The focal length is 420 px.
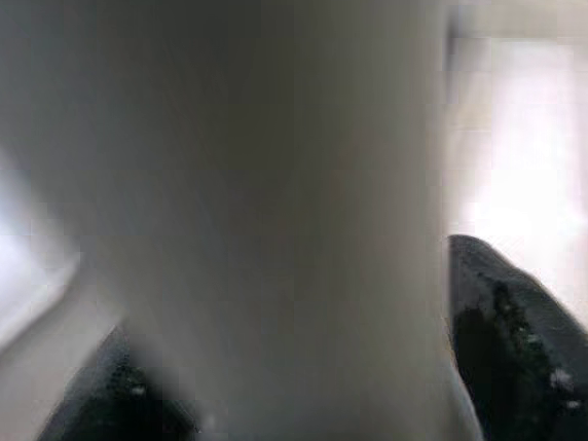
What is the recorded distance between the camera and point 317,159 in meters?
0.051

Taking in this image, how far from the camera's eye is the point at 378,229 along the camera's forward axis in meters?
0.054

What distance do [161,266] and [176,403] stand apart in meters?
0.025

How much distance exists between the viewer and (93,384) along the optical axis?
6.2 cm

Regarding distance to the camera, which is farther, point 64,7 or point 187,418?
point 187,418

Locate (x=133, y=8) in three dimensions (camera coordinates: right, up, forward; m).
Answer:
(-0.019, 0.026, 0.050)

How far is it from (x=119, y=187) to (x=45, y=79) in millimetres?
15

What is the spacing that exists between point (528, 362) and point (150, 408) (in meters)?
0.057

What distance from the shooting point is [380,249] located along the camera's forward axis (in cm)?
5.5

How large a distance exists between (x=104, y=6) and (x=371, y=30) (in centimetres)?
3.2

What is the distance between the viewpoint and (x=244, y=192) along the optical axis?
53 millimetres

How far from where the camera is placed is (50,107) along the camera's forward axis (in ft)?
0.163

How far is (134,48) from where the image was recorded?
5.0 cm

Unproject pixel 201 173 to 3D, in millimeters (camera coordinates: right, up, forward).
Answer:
(-12, 6, 53)

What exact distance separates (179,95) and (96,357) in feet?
0.147

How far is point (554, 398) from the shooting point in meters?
0.056

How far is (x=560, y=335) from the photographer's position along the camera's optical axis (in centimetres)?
6.2

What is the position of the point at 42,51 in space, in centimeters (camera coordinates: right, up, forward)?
(-2.7, 1.8, 4.5)

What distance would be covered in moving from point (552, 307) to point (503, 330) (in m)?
0.012
